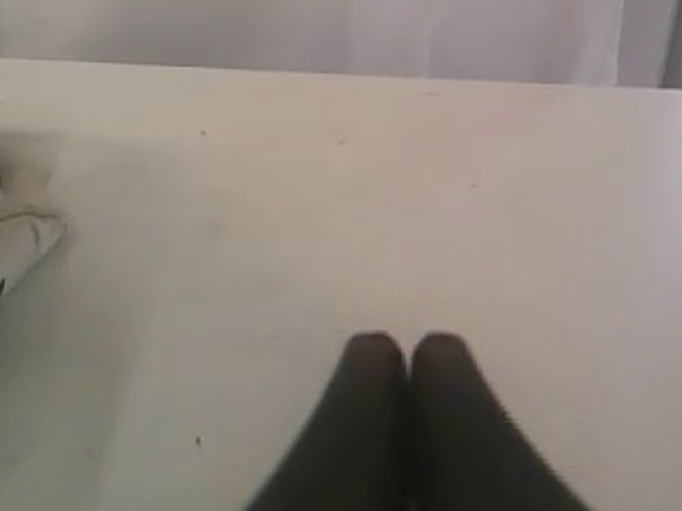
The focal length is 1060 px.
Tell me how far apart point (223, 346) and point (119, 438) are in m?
0.068

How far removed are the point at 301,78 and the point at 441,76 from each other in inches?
5.00

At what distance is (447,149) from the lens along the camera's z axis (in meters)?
0.654

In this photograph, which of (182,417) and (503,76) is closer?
(182,417)

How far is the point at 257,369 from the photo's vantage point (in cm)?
45.5

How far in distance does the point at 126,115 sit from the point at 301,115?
0.110 meters

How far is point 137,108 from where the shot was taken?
0.671 meters

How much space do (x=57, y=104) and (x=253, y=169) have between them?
14.6cm

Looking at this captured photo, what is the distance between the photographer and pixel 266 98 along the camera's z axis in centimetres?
70.2

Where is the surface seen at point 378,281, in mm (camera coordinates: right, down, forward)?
(18, 12, 520)

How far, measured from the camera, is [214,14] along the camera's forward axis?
766mm

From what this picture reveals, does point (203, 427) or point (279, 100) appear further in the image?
point (279, 100)

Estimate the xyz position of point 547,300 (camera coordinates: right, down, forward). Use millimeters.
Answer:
(99, 22, 513)

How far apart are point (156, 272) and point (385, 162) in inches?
6.91

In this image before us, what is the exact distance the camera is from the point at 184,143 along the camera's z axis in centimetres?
63.4

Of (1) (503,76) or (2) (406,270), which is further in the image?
(1) (503,76)

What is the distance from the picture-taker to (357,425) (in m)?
0.097

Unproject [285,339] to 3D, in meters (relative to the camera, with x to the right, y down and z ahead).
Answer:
(-0.024, 0.037, 0.474)

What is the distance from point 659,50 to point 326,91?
0.285m

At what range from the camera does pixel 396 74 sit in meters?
0.803

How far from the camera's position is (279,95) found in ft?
2.321
